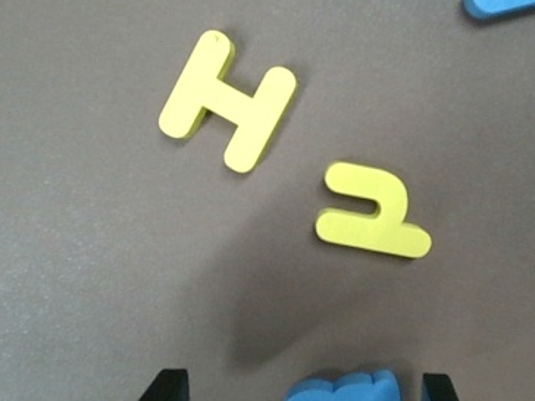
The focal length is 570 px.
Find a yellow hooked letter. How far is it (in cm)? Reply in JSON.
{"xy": [396, 207], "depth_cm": 16.3}
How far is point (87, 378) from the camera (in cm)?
17.3
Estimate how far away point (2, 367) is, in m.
0.171
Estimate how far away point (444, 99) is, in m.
0.167
